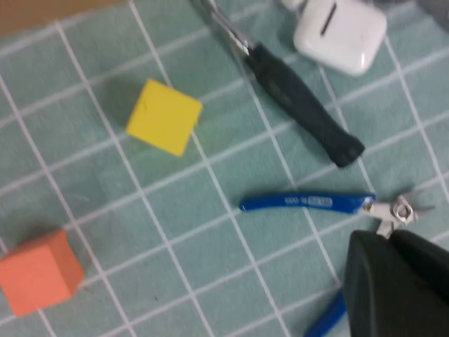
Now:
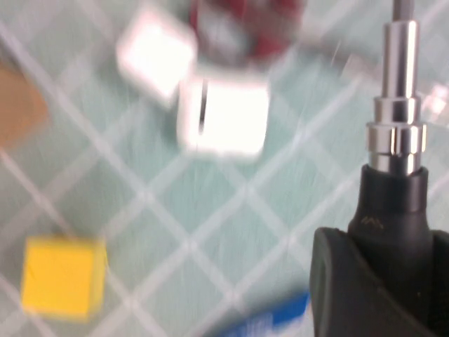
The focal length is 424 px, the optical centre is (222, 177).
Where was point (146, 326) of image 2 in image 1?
[212, 188]
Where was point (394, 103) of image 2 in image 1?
out of view
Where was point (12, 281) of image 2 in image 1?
[106, 112]
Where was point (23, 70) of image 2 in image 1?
out of view
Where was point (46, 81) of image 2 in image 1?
out of view
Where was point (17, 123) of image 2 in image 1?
out of view
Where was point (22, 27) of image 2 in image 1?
out of view
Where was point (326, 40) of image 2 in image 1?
out of view
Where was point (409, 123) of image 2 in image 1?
out of view
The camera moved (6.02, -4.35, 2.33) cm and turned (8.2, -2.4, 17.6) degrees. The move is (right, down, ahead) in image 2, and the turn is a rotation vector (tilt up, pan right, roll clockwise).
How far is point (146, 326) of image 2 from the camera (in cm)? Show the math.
In image 1: (212, 188)
Lens distortion: small
Without the rotation = (212, 188) rotated by (-8.2, 2.4, -17.6) degrees = (243, 248)
Shift in x = 243 - 146 = 97 px
Pixels from centre = 243 - 222 = 21 px
Depth = (focal length * move right - pixels from centre * move ahead) / shift = (424 * 6.02 - 21 * 2.33) / 97 = (2552.48 - 48.93) / 97 = 2503.55 / 97 = 25.8 cm
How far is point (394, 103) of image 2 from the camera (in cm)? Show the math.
In image 1: out of view, so can't triangulate
Estimated depth ~ 10.6 cm
